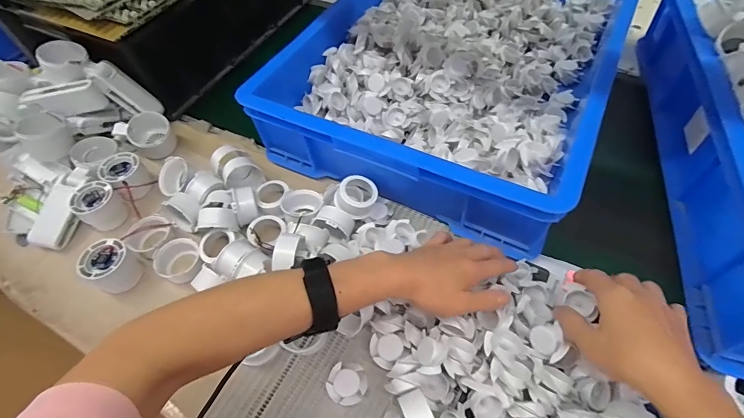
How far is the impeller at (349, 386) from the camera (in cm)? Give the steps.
Opposite edges: (341, 361), (341, 405)
Actual size: about 4.5 cm
Size in the image = 405 - 361 = 44 px
Focal length: about 390 px
Depth = focal length * actual size / size in the image = 390 * 4.5 / 44 = 39.9 cm
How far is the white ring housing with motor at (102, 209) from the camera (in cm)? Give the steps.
Opposite edges: (79, 186), (119, 226)
Actual size: about 7.6 cm
Size in the image = sqrt((119 - 79)^2 + (226 - 186)^2) = 57 px
Depth = focal length * actual size / size in the image = 390 * 7.6 / 57 = 52.0 cm
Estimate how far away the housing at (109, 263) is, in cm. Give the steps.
Opposite edges: (85, 249), (138, 282)
Actual size: about 7.6 cm
Size in the image = sqrt((138 - 85)^2 + (282 - 249)^2) = 62 px
Depth = focal length * actual size / size in the image = 390 * 7.6 / 62 = 47.8 cm
